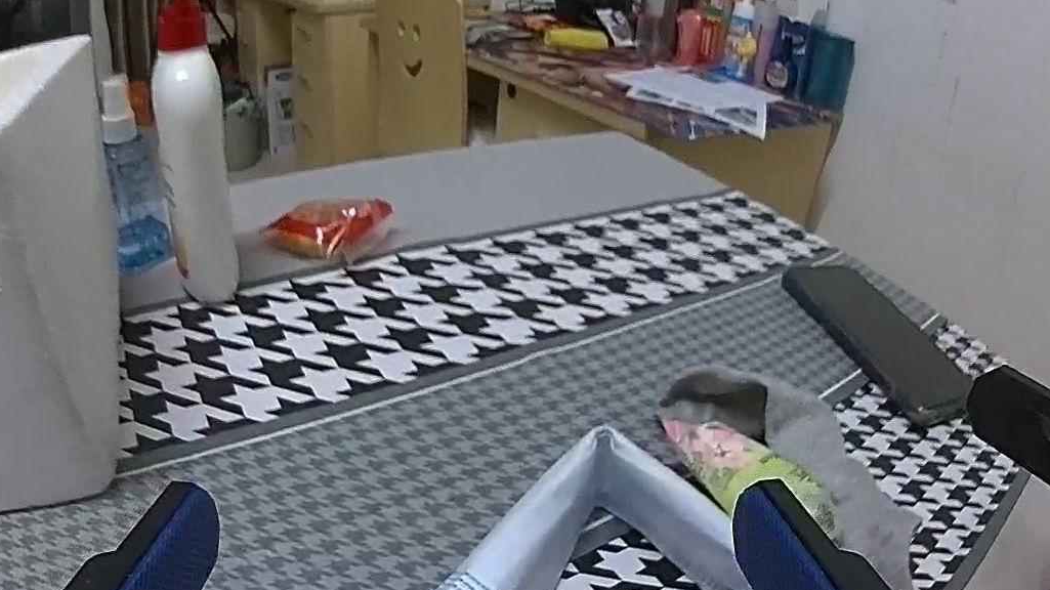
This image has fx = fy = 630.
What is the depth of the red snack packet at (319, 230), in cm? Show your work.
True size ≈ 8.1 cm
Endpoints: (263, 234), (383, 227)
Size in pixels = √((383 − 263)² + (234 − 227)²) = 120 px
Distance = focal length × true size ÷ size in pixels = 630 × 8.1 ÷ 120 = 42.5 cm
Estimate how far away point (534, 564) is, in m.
0.19
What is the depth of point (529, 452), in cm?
27.4
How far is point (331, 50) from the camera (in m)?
1.67
